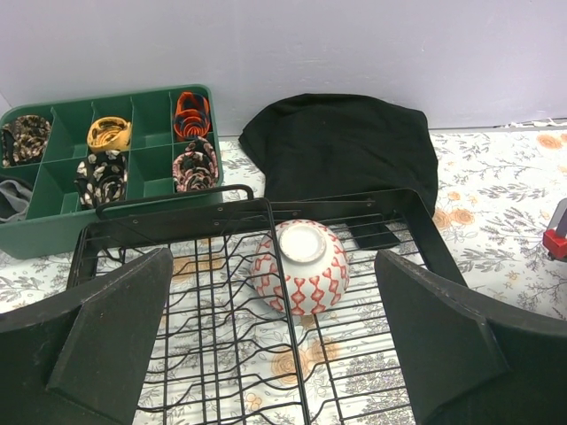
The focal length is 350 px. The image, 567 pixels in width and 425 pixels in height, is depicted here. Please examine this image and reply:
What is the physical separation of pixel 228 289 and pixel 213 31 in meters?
0.36

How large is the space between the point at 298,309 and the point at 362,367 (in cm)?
9.3

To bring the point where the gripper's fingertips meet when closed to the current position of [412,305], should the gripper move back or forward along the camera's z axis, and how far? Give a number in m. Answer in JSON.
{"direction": "back", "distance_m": 0.039}

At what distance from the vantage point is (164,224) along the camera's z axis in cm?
40.8

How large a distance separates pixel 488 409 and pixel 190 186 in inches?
17.35

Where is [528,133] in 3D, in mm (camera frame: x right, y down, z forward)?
(440, -144, 600)

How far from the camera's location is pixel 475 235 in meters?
0.47

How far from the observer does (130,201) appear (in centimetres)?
37.7

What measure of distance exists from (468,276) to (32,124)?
65.2cm

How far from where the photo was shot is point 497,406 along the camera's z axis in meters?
0.07

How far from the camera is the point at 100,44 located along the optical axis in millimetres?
487

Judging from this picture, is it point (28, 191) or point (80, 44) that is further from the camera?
point (80, 44)

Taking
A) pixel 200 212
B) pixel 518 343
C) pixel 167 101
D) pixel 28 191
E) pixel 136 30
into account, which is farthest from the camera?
pixel 167 101

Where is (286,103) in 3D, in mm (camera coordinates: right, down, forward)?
(17, -185, 571)

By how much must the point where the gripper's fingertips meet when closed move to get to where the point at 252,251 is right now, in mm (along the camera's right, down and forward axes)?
(-30, 29, 307)

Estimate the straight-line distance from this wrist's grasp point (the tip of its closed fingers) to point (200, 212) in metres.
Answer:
0.27

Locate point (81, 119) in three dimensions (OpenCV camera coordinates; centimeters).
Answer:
(-30.7, -15.3, 54.4)

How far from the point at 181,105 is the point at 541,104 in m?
0.63

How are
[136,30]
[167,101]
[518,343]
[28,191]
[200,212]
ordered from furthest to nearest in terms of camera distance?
[167,101] > [136,30] > [28,191] > [200,212] > [518,343]

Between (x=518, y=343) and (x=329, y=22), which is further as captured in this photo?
(x=329, y=22)

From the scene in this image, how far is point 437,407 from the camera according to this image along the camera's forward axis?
94 mm

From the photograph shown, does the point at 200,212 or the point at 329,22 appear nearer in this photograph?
the point at 200,212

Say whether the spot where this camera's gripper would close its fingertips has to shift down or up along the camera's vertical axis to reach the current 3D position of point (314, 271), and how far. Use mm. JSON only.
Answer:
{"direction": "down", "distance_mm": 39}

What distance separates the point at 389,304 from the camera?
135 mm

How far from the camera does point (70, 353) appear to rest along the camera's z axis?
0.08 m

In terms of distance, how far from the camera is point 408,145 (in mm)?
524
